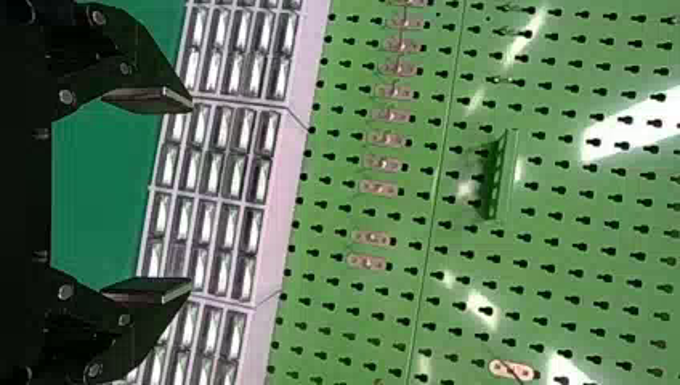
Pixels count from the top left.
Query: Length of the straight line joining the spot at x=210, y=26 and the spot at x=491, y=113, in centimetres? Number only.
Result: 54
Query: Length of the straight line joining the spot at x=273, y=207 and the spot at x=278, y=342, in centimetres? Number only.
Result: 31
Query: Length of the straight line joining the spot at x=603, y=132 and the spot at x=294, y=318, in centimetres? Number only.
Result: 70
